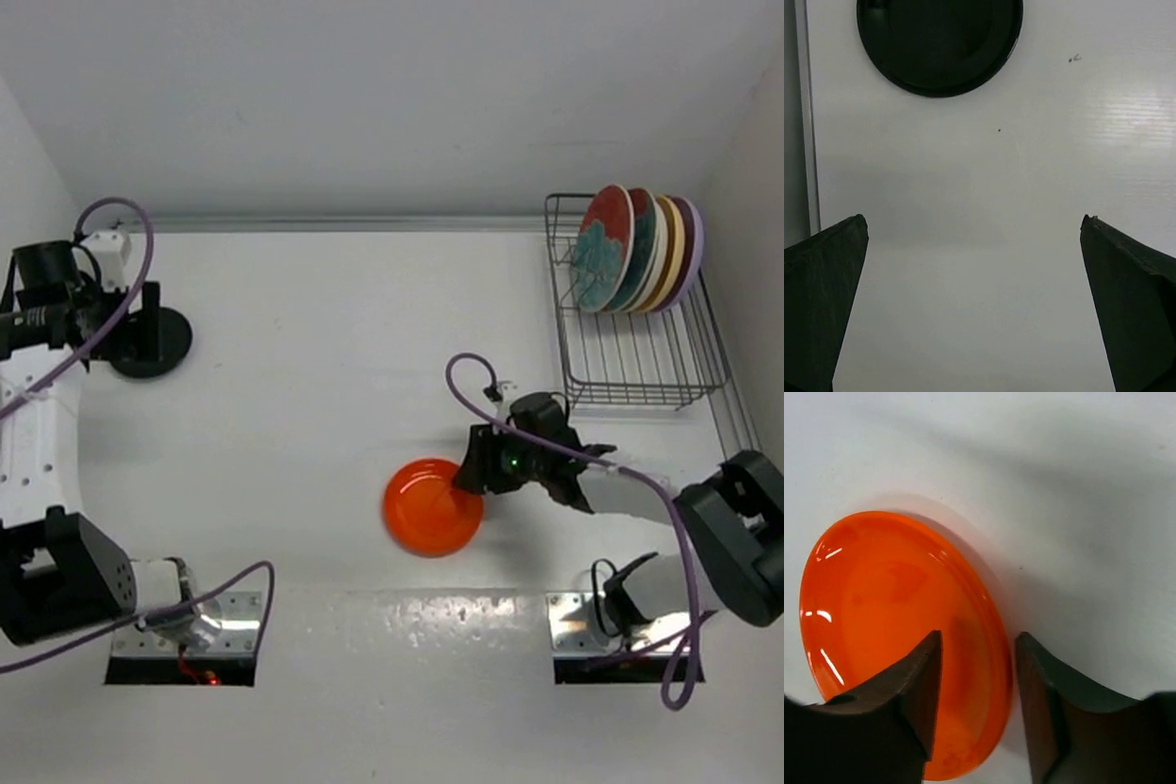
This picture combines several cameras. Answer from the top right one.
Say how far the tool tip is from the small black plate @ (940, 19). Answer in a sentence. It's 0.248 m.
